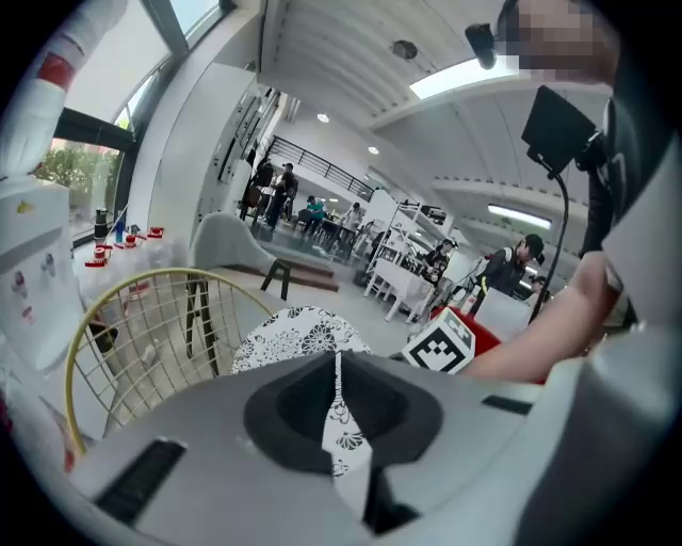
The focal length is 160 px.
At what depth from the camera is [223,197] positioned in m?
1.434

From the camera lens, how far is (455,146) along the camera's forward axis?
1739 mm

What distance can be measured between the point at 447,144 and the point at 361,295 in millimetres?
2917

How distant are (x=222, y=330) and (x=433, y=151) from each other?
3.509 meters

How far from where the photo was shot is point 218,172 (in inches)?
41.17

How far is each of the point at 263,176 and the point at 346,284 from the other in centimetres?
248.5

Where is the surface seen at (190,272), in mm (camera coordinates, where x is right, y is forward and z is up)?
(-334, 285, 2)

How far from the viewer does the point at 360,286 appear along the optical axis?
3436mm

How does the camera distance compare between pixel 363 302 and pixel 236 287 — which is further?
pixel 363 302

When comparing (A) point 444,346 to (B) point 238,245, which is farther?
(B) point 238,245

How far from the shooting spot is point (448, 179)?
2715 mm

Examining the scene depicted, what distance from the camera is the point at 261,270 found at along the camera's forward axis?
915 mm

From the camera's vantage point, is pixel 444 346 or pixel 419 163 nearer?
pixel 444 346

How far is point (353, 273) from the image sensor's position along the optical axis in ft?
10.979

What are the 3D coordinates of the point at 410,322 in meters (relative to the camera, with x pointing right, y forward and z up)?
(1.270, 2.659, -0.874)

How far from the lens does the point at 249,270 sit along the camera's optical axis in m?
1.860

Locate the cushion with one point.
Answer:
(293, 332)

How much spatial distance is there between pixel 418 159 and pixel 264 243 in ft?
10.753
